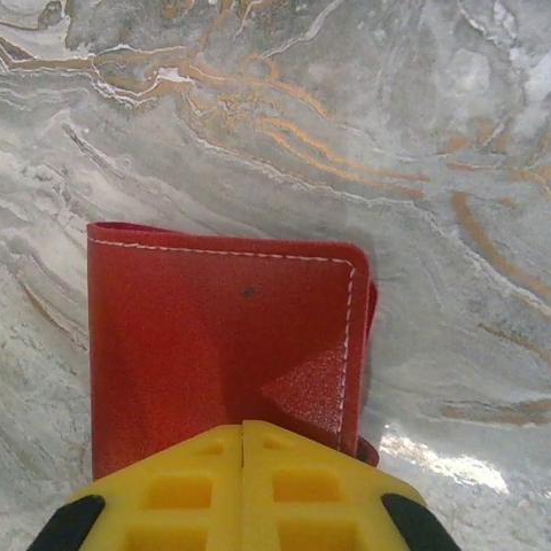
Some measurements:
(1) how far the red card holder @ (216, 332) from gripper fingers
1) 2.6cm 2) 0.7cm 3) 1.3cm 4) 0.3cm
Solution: 1
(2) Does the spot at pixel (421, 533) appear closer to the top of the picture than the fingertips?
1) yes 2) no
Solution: 2
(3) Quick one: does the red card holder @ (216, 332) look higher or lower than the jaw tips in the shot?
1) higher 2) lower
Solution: 1
